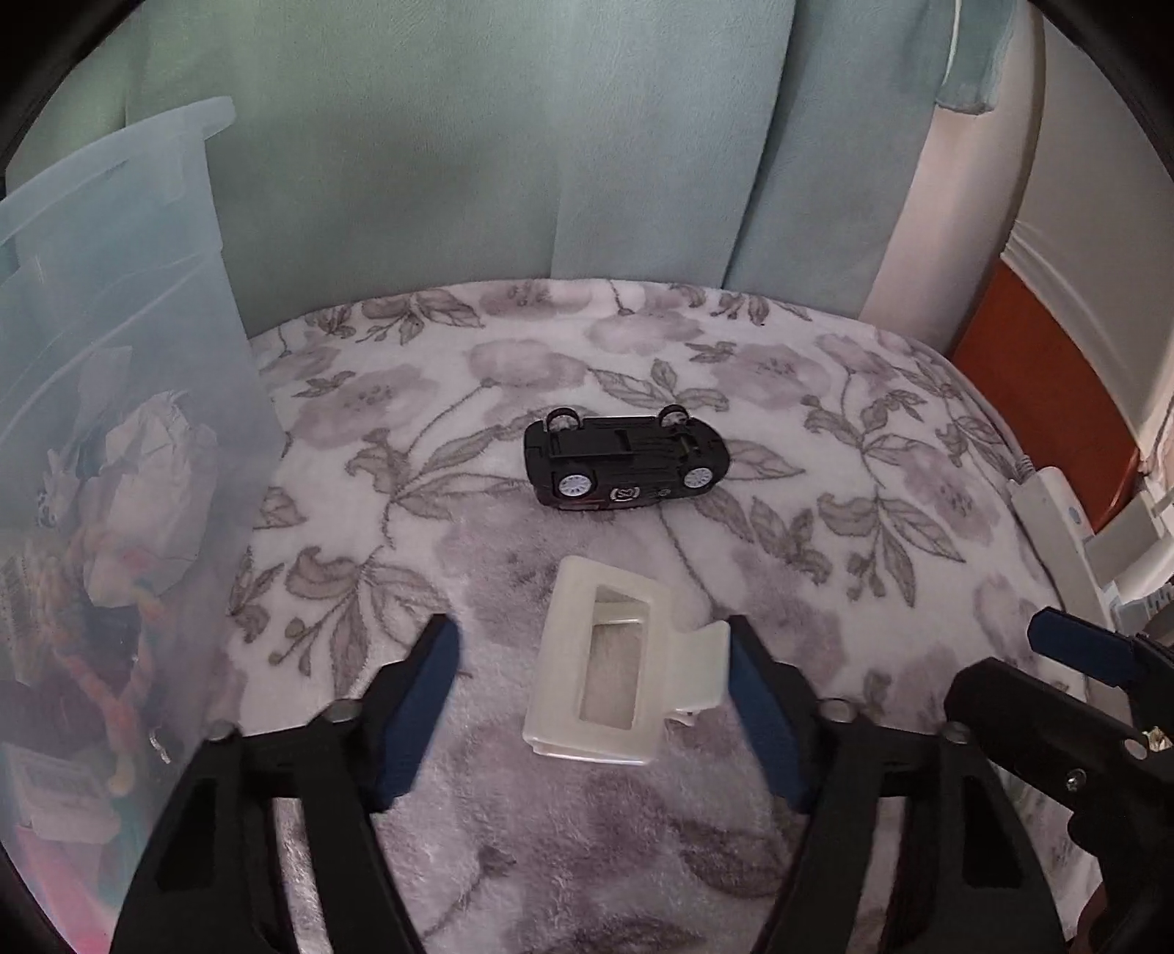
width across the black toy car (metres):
0.03
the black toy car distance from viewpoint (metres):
0.15
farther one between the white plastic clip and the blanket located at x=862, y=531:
blanket
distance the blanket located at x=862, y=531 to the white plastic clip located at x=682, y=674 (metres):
0.11
